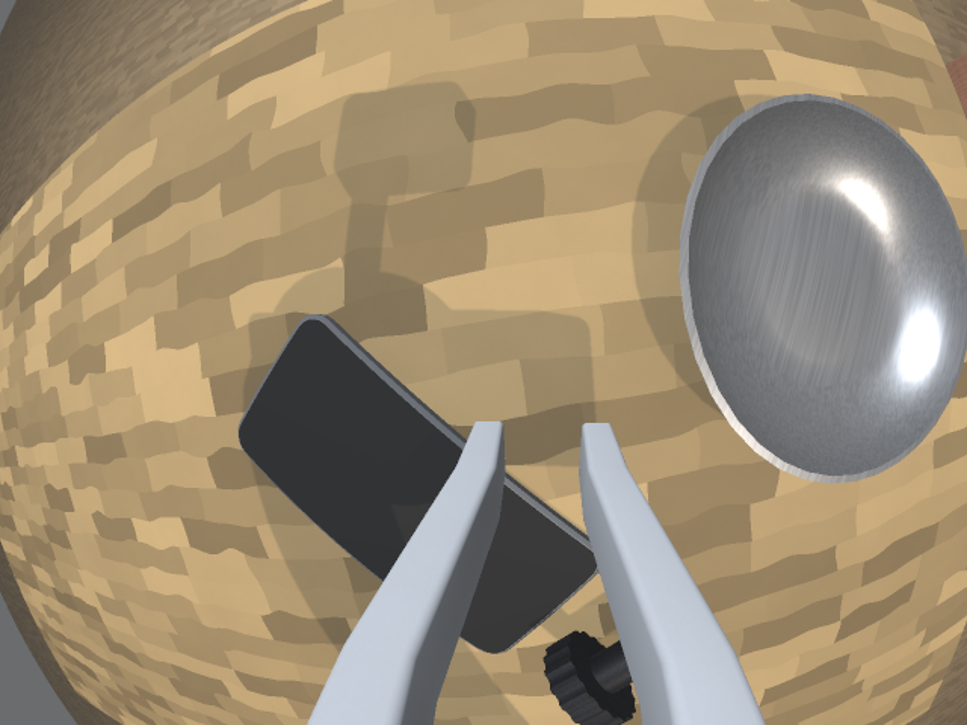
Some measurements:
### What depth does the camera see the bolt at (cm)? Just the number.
14

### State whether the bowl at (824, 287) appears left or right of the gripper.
right

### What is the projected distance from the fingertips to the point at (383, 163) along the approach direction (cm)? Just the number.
6

